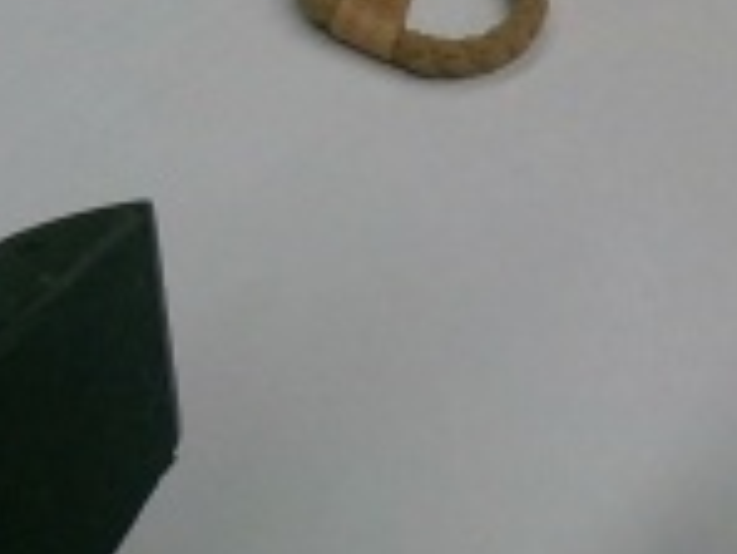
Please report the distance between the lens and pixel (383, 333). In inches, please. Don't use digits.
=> eight inches
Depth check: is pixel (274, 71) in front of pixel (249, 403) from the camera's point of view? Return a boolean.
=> false
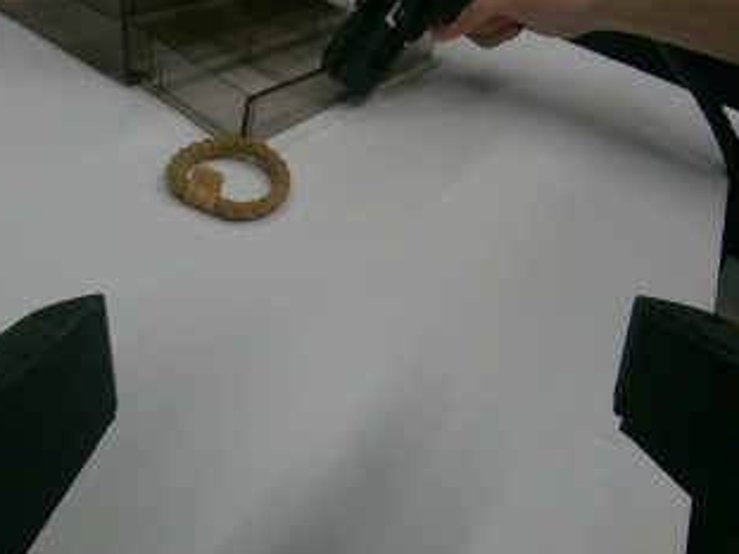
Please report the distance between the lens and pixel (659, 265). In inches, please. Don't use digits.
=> twelve inches
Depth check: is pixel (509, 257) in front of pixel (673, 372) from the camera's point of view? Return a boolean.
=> false
